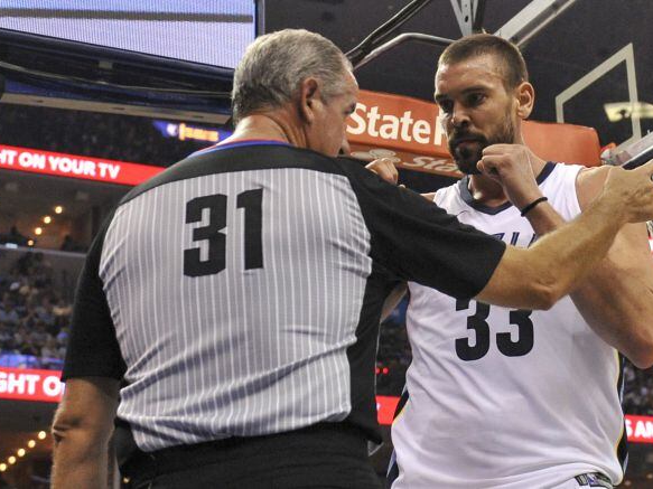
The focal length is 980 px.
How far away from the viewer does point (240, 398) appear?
5.87 feet

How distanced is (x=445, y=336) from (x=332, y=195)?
42.3 inches

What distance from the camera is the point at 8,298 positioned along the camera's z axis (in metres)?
18.4

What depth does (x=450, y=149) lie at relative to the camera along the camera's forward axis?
3.06m

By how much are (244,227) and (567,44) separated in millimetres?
9508

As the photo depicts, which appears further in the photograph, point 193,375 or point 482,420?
point 482,420

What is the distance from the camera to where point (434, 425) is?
2.79 metres

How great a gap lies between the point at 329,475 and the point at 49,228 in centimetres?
2214

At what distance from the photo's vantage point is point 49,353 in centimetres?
1674

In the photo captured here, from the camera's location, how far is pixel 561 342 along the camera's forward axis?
273cm

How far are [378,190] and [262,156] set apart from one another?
9.5 inches

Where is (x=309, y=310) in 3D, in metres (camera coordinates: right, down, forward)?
(-0.03, 0.12, 1.85)

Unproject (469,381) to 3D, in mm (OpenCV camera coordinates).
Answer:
(405, 386, 2771)

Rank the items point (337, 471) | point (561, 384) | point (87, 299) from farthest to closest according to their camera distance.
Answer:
point (561, 384)
point (87, 299)
point (337, 471)

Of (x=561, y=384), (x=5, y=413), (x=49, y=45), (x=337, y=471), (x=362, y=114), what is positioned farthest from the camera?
(x=5, y=413)

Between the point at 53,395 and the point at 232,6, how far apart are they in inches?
447

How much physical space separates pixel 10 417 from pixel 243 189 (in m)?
18.3

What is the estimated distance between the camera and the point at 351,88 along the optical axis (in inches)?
83.6

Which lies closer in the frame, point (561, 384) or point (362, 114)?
point (561, 384)

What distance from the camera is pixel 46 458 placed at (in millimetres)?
20191

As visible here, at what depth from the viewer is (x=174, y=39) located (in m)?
4.77

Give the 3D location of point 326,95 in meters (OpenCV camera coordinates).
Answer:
(0.00, -0.32, 2.08)

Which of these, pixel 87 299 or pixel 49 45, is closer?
pixel 87 299
